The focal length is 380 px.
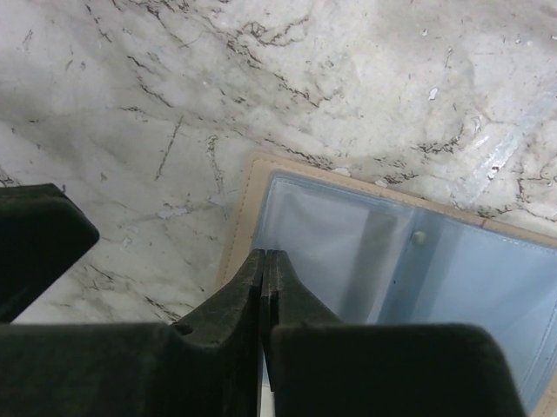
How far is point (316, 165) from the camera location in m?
0.16

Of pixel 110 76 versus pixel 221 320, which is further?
pixel 110 76

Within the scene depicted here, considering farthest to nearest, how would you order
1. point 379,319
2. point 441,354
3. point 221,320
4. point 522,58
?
point 379,319
point 522,58
point 221,320
point 441,354

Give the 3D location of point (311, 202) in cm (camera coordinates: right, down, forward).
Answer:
(1.4, -0.2, 16.6)

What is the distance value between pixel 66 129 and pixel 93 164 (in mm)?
21

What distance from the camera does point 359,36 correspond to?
0.15 meters

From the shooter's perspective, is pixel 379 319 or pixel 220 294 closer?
pixel 220 294

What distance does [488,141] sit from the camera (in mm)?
149

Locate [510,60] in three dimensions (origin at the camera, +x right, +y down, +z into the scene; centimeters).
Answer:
(9.0, -5.7, 14.3)

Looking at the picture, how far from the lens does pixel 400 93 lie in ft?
0.50

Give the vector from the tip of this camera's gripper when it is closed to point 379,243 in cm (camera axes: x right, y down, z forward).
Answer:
(4.8, -0.4, 1.4)

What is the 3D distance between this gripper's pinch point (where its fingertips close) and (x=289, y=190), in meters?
0.03

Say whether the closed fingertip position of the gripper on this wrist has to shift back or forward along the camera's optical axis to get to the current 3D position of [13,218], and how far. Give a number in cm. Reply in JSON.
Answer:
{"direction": "back", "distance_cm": 8.6}

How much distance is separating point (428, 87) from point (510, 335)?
109mm

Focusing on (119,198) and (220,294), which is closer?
(220,294)

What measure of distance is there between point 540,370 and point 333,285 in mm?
94

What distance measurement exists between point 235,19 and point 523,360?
0.19 metres

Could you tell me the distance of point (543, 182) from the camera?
14.9 centimetres

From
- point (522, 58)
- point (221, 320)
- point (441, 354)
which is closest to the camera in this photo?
point (441, 354)

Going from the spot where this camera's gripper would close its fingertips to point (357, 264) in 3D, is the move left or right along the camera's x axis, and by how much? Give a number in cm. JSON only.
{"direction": "right", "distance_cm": 3.9}

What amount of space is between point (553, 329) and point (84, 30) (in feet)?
0.79

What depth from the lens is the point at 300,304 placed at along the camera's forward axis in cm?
8.9

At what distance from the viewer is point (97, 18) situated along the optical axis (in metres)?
0.17

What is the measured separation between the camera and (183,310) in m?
0.19

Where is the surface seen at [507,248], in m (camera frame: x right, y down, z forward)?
(0.094, 0.017, 0.152)

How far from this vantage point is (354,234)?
0.539 ft

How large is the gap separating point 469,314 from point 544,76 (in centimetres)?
9.9
